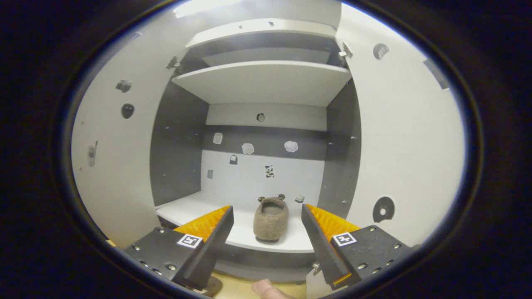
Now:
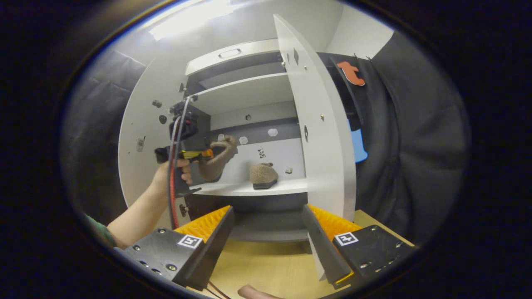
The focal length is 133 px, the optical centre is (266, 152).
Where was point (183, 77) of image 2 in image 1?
[180, 49]
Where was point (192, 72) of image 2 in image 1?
[196, 43]
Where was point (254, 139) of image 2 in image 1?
[263, 150]
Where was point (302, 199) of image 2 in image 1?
hidden
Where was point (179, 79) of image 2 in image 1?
[173, 52]
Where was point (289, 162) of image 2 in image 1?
[303, 189]
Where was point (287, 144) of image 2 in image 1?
[307, 166]
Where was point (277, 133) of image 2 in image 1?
[297, 149]
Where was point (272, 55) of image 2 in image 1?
[319, 40]
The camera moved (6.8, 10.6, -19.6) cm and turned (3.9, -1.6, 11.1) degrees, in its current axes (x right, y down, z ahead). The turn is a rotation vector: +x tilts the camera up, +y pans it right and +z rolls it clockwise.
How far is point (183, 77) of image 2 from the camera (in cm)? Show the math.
In image 1: (180, 49)
Lens distortion: too large to triangulate
Depth by eye: about 44.1 cm
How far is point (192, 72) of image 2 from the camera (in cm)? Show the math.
In image 1: (196, 43)
Lens distortion: too large to triangulate
Depth by eye: about 46.9 cm
